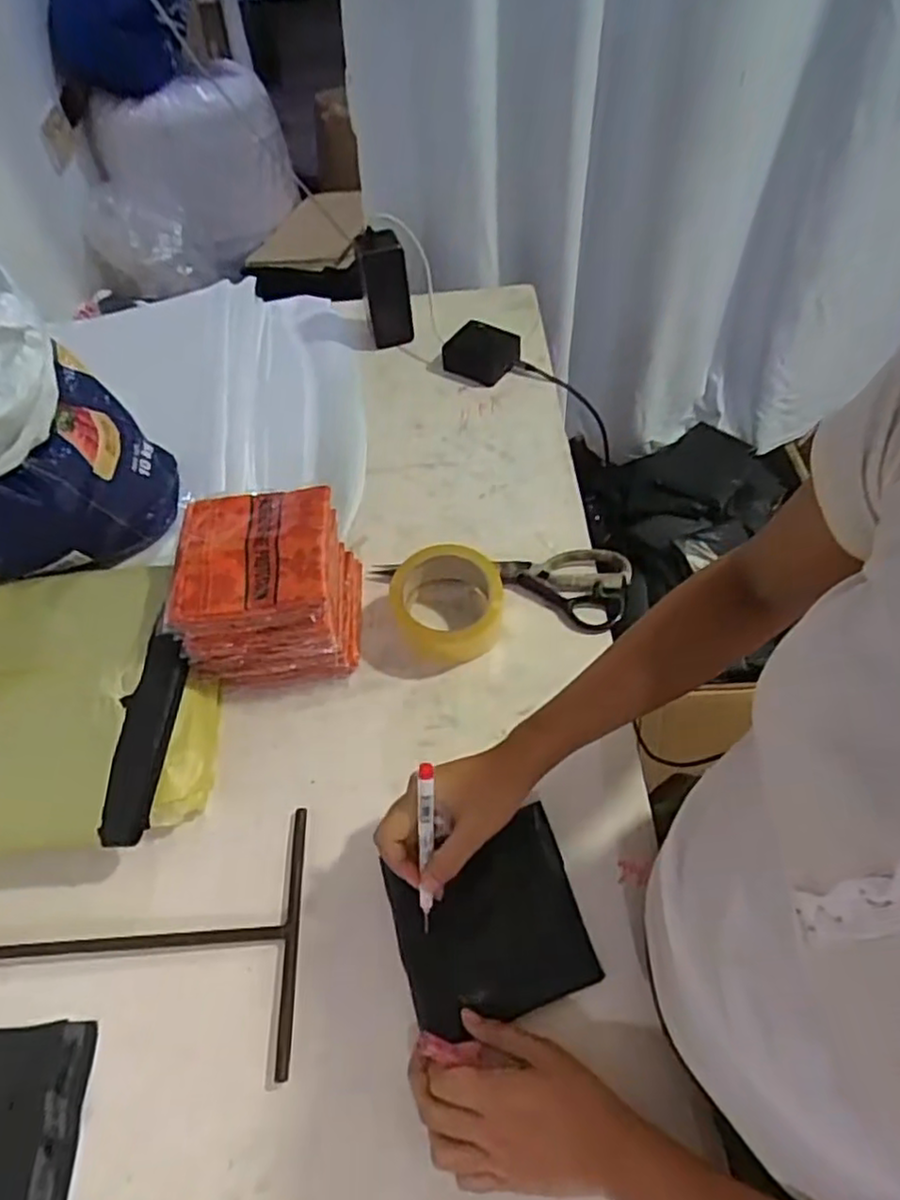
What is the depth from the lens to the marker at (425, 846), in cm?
47.3
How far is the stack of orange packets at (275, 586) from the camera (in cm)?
62.2
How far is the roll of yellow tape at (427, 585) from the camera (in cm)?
62.9
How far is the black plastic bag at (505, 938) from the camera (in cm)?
50.0
